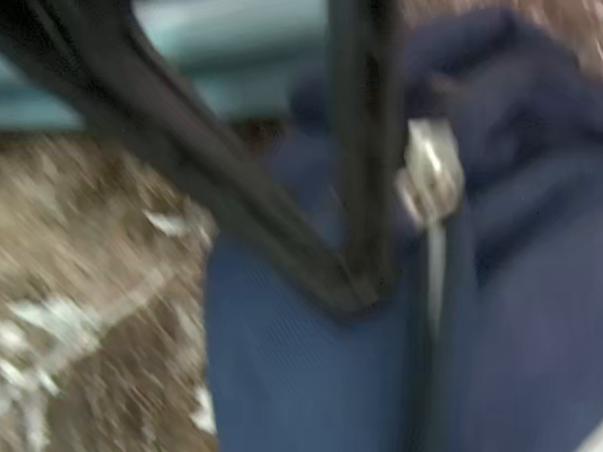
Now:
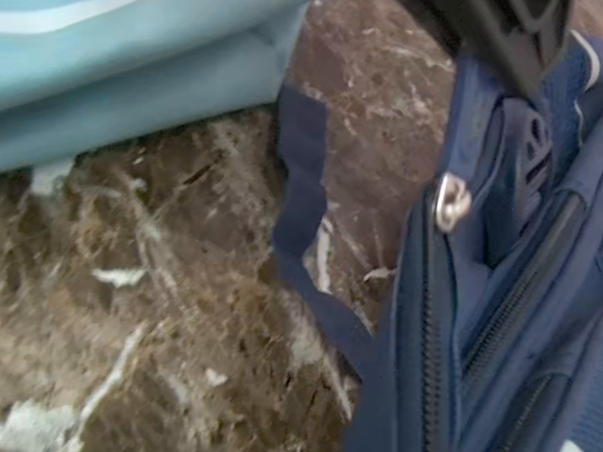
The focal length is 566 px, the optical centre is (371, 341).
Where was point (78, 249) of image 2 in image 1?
[142, 198]
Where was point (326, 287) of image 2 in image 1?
hidden
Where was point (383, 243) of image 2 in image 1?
hidden
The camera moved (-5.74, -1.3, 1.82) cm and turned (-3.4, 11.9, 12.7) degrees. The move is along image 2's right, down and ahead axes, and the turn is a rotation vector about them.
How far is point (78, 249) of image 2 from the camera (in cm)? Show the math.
Same point in image 1: (142, 198)
Lens distortion: small, but non-square pixels can throw off triangulation
Estimated depth ≈ 19.3 cm
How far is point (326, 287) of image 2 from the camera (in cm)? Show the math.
Same point in image 1: hidden, so can't triangulate
Estimated depth ≈ 23.6 cm
